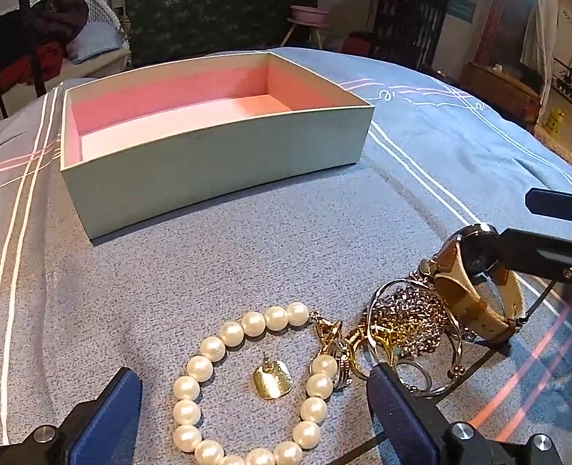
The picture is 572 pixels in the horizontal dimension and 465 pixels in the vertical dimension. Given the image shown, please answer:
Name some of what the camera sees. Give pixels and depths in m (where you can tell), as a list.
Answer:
- open rectangular card box (215, 166): 0.172 m
- tan-strapped watch (478, 284)
- blue-grey woven cloth (256, 254): 0.157 m
- round pearl bracelet (251, 393)

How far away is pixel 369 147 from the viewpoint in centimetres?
26.4

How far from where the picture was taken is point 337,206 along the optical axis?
195mm

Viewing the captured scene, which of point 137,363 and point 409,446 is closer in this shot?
point 409,446

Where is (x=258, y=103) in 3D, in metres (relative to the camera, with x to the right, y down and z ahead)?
(-0.025, -0.132, 0.301)

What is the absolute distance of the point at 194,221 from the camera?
170mm

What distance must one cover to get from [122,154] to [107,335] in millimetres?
86

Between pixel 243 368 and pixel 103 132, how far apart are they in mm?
241

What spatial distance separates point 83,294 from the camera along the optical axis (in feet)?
0.418

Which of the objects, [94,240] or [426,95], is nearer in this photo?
[94,240]

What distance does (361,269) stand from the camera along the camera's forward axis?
159mm

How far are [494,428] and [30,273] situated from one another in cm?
25.8

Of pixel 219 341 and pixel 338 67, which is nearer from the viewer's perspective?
pixel 219 341

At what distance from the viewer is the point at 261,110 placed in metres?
0.288

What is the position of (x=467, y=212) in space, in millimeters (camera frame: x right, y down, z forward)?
(142, -20, 217)

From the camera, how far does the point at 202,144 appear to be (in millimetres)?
158

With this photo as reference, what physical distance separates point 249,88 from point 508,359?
1.038 feet

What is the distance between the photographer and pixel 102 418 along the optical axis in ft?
0.217
